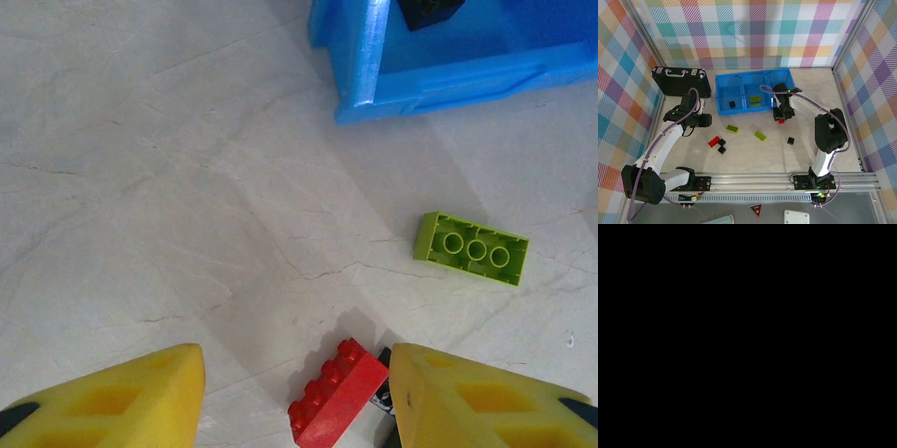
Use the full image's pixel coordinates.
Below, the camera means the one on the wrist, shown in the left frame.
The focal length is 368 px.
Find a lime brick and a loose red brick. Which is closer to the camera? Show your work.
Lime brick: pixel (472, 247), depth ≈ 23.5 cm
Loose red brick: pixel (336, 392), depth ≈ 20.2 cm
Comparison: 20.2 < 23.5
Closer to the camera: loose red brick
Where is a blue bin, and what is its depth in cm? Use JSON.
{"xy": [374, 65], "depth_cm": 16.7}
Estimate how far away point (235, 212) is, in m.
0.230
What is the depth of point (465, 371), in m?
0.073
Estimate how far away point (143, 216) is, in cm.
22.3
